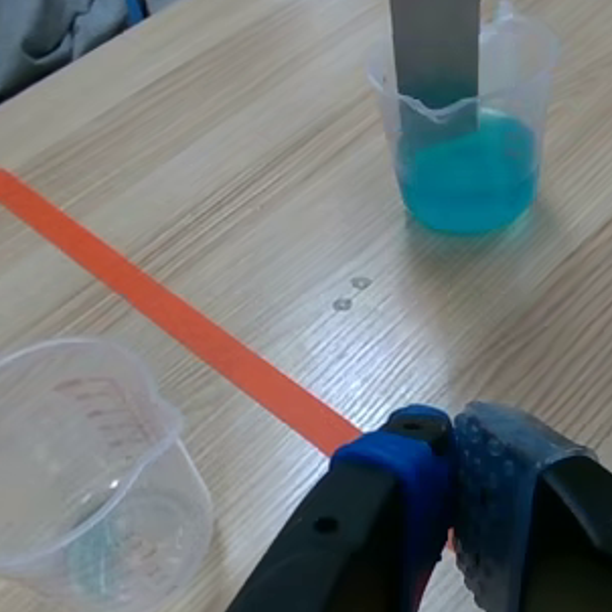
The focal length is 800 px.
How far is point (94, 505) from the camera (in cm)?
35.8
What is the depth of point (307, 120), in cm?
51.3
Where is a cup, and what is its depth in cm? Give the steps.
Position in the image: (467, 157)
Edges: (389, 146), (547, 102)
Span in the image = sqrt((547 - 389)^2 + (146 - 102)^2) = 164 px
Physical span ≈ 8.1 cm
Distance from the camera = focal length * physical span / span in the image = 800 * 8.1 / 164 = 39.5 cm
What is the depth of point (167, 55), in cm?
57.2
